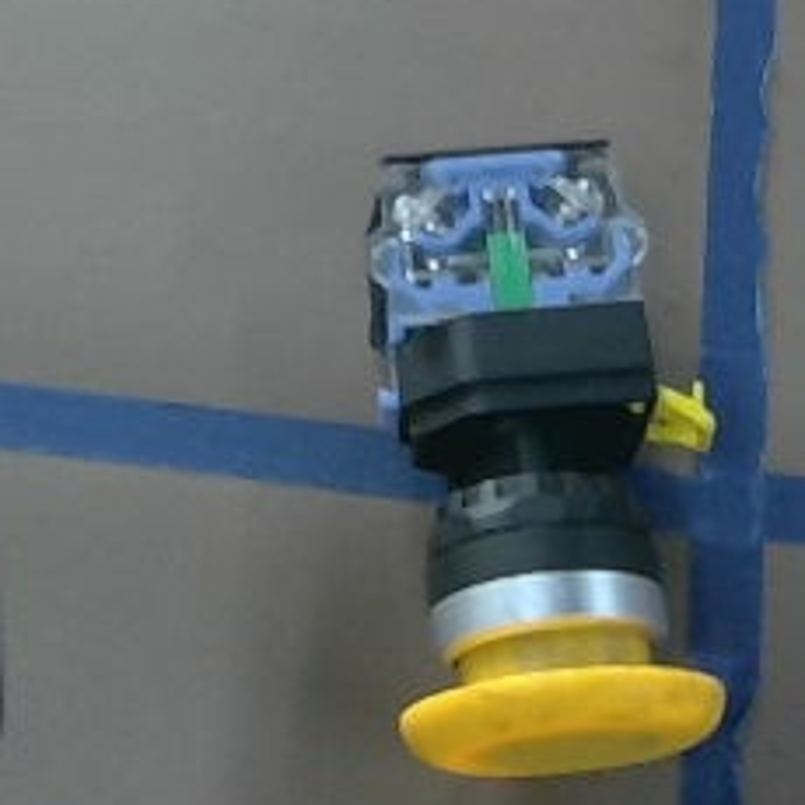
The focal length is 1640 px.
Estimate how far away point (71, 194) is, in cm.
25.3
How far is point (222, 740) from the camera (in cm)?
21.7
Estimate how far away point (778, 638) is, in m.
0.222
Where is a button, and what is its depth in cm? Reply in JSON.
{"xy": [526, 453], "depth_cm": 20.7}
